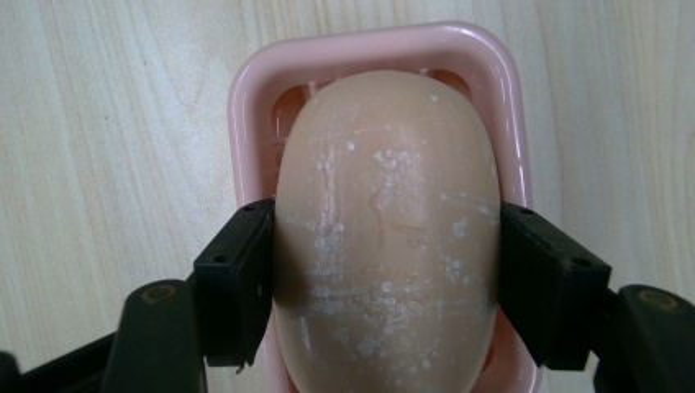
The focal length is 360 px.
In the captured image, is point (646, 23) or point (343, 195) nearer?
point (343, 195)

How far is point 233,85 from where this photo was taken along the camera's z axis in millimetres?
103

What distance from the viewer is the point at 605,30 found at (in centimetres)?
13.2

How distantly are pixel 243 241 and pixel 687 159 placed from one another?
0.164m

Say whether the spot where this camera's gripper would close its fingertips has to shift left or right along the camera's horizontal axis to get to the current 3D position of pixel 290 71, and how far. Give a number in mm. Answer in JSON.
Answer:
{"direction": "left", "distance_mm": 25}

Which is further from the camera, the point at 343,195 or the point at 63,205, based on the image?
the point at 63,205

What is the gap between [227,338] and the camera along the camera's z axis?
0.214 feet

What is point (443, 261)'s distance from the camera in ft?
0.231

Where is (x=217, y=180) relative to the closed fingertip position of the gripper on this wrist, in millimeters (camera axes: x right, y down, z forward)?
(-59, -12, 25)

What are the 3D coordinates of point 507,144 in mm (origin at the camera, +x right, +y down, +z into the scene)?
(47, -15, 104)

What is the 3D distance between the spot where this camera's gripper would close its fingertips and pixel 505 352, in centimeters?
6.0

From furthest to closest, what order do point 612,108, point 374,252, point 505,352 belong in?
point 612,108 → point 505,352 → point 374,252

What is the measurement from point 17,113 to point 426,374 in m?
0.172

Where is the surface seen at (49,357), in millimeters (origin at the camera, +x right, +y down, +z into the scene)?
(-119, 65, 142)

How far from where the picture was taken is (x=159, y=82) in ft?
0.445

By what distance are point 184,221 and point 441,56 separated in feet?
0.359

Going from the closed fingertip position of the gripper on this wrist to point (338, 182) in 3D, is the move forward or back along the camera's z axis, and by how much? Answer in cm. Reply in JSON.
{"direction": "back", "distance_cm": 3.9}

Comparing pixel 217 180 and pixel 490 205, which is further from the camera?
pixel 217 180

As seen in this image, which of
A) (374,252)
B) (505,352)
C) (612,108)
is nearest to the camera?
(374,252)

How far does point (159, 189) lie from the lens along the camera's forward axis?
0.138 m

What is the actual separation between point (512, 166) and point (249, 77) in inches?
3.16

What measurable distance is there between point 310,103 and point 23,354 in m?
0.159

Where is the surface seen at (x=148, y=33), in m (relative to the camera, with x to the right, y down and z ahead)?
(-0.076, -0.062, 0.135)

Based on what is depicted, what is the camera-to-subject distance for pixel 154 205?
0.138m

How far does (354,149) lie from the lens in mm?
74

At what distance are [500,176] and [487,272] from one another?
0.134 feet

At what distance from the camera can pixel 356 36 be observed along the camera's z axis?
0.335ft
